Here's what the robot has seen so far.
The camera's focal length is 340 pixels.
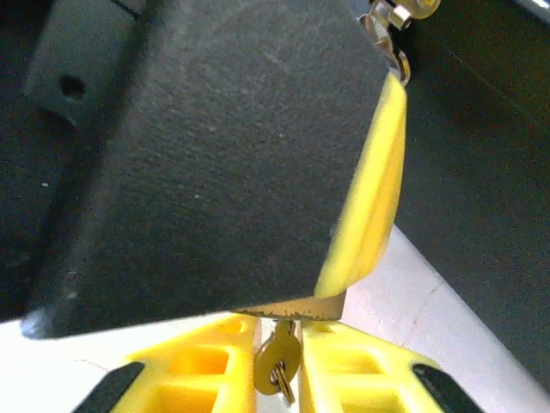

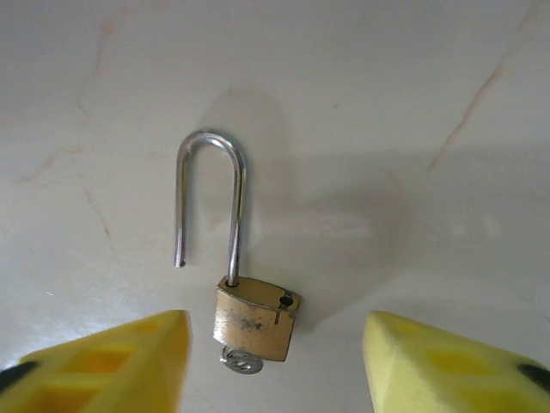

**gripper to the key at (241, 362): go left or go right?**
Left

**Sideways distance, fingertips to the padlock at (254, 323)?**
0.8cm to the left

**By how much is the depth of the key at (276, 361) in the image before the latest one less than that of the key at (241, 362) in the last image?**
6.3cm

